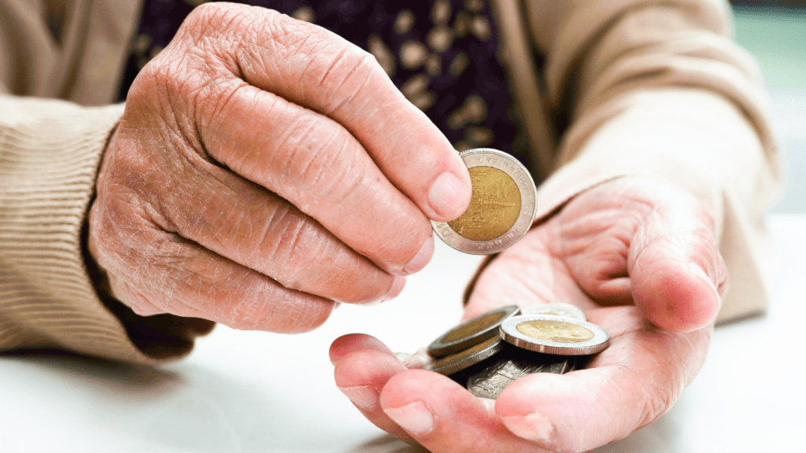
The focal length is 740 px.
If I'm looking through this camera, how far away is the stack of coin seen at (515, 346) (millimeters)? Digits only. -> 166
I'd like the distance from the camera to the bimetallic coin seen at (492, 204). Answer in millimeters. Digits only. -> 185
Compare the surface at (4, 142) with the surface at (175, 274): which one is closer to the camera? -> surface at (175, 274)
in the picture how much farther away the silver outer ring of coin seen at (526, 203) is than the surface at (316, 257)
Answer in millimeters. Digits only. -> 30
Give me the range from the camera to the surface at (95, 324). Answer in millimeters. Digits only. -> 191
Next, the distance between the silver outer ring of coin seen at (526, 203) and the surface at (95, 324). Answer in millimeters. Digits only. -> 114
how far is it the surface at (4, 142) to the stack of coin seen at (515, 346)
Answer in millimeters. Digits only. -> 147
